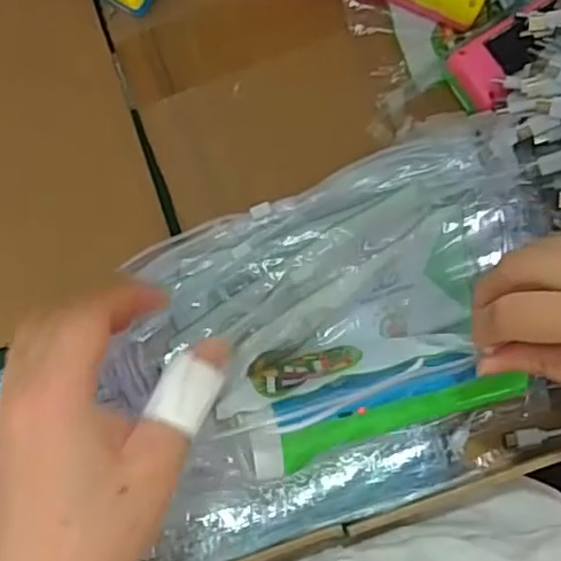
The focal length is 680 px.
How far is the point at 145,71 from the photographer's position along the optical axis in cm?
43.8

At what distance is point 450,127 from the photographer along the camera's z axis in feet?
1.28

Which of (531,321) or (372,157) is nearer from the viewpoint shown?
(531,321)

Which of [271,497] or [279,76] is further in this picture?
[279,76]

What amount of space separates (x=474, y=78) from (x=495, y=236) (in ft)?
0.31

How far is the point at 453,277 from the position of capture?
39.0 centimetres

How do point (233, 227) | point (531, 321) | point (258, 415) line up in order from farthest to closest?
point (233, 227), point (258, 415), point (531, 321)

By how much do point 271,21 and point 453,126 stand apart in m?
0.14

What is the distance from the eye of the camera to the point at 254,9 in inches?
17.33

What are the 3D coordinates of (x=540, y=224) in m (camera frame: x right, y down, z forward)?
(0.148, -0.031, 0.393)

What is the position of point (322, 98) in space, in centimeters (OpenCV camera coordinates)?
(2.6, -11.3, 43.4)

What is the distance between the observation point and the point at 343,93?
0.43 meters

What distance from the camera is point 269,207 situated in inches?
15.25

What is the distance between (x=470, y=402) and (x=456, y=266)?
0.255 ft

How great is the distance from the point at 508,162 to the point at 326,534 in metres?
0.23

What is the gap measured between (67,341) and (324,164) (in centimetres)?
22.3

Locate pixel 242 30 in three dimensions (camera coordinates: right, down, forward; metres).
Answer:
(-0.024, -0.158, 0.439)

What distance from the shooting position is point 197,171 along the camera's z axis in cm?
43.0

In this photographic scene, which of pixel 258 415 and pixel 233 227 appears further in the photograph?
pixel 233 227

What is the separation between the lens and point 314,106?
0.43 metres

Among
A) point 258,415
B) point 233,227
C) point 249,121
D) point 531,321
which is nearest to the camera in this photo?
point 531,321

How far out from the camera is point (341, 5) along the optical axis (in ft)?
1.44

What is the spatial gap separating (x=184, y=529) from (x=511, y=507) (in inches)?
8.04
